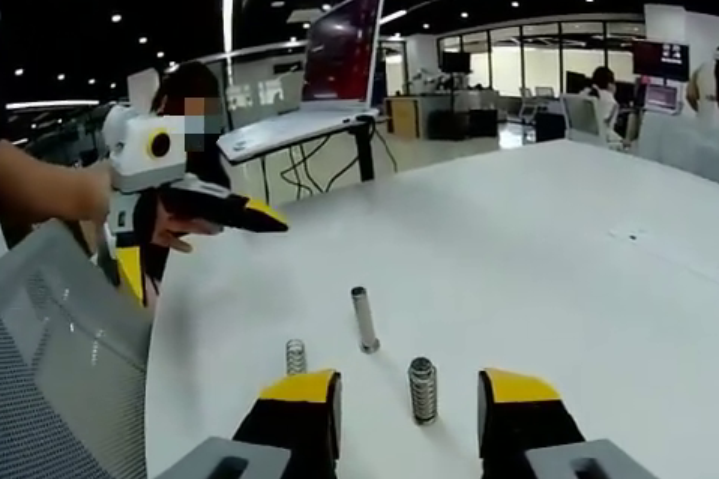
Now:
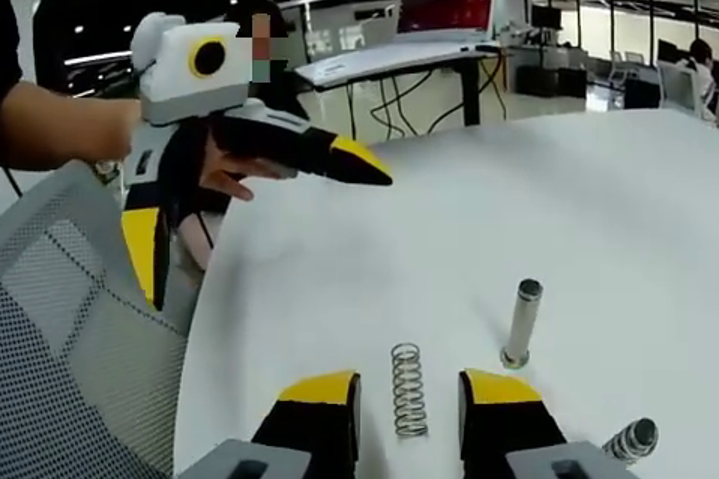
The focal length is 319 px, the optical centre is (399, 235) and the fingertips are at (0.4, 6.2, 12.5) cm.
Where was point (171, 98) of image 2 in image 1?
[135, 173]
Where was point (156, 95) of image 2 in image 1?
[124, 170]
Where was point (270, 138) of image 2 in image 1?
[203, 203]
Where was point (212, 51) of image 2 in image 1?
[162, 140]
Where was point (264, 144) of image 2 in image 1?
[199, 207]
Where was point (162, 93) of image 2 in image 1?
[129, 170]
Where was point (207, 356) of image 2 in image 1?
[166, 383]
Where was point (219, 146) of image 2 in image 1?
[167, 210]
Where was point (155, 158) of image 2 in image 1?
[129, 215]
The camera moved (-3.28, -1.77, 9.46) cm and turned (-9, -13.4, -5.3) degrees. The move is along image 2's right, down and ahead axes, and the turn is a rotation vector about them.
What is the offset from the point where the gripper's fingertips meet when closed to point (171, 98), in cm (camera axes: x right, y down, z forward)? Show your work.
In image 1: (135, 173)
Lens distortion: too large to triangulate
Depth by eye ~ 14.4 cm
Right of the camera ~ -13.8 cm
Down from the camera ~ -8.3 cm
From the fingertips = (right, down, depth) - fingertips = (-13.8, -8.3, 14.4) - (0.4, 6.2, 12.5) = (-14.2, -14.5, 1.9) cm
Would closing now pinch that exact spot? no
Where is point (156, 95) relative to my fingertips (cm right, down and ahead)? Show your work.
In image 1: (124, 170)
Lens distortion: too large to triangulate
Depth by eye ~ 13.7 cm
Right of the camera ~ -14.6 cm
Down from the camera ~ -8.5 cm
From the fingertips = (right, down, depth) - fingertips = (-14.6, -8.5, 13.7) - (0.4, 6.2, 12.5) = (-15.0, -14.7, 1.2) cm
Would closing now pinch that exact spot? no
